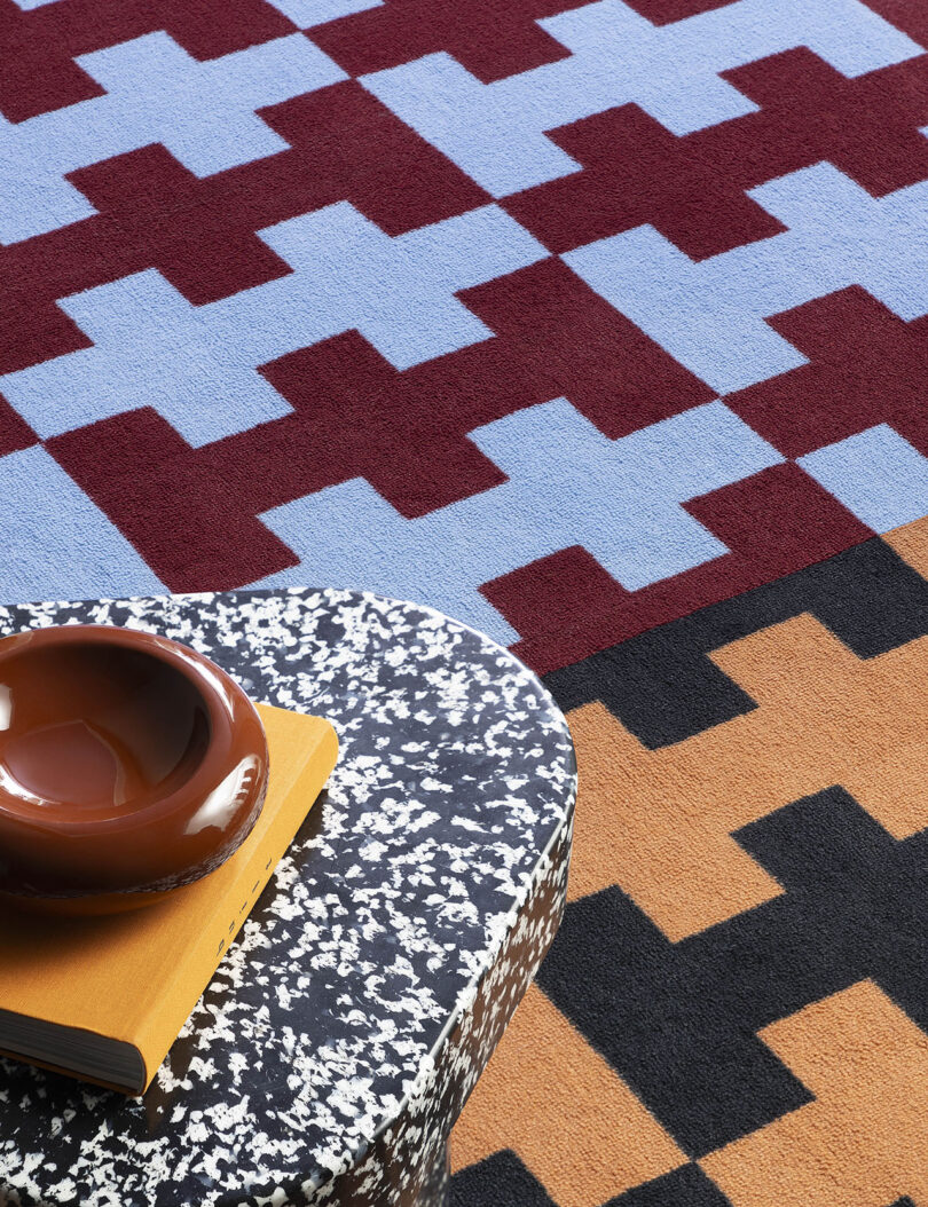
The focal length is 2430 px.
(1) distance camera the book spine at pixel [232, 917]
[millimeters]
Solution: 1197 mm
